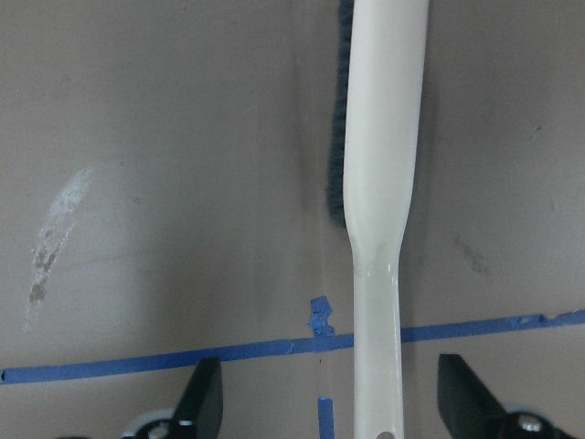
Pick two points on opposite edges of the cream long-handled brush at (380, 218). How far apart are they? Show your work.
Real span: about 3.2 cm
Edge pixels: (345, 216), (406, 220)
Apparent span = sqrt((406 - 345)^2 + (220 - 216)^2) = 61 px
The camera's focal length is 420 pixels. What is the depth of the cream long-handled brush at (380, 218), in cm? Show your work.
Distance = focal length * real span / apparent span = 420 * 3.2 / 61 = 22.0 cm
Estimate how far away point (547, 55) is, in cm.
27.2
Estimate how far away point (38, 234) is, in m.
0.26
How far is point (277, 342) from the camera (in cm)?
27.9
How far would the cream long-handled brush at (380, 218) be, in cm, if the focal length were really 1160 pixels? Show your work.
Distance = focal length * real span / apparent span = 1160 * 3.2 / 61 = 60.9 cm
